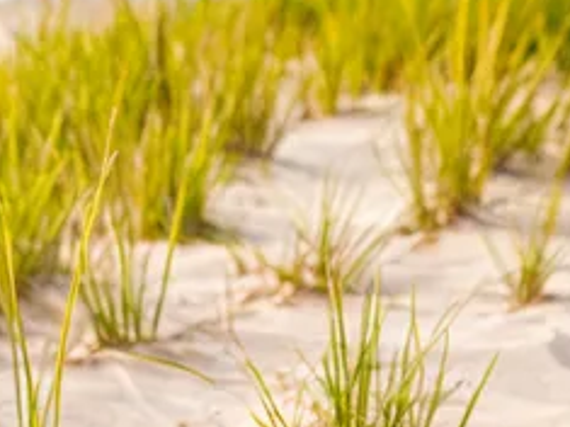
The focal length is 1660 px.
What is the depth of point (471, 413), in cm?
202.4
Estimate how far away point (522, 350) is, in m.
2.170
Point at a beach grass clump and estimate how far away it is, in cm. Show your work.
Position in the image: (367, 386)
Edges: (258, 425), (493, 362)
Size in the image = √((493 − 258)² + (425 − 362)²) = 243 px
Actual size ≈ 27.7 cm
Depth = focal length × actual size / size in the image = 1660 × 27.7 / 243 = 189.2 cm
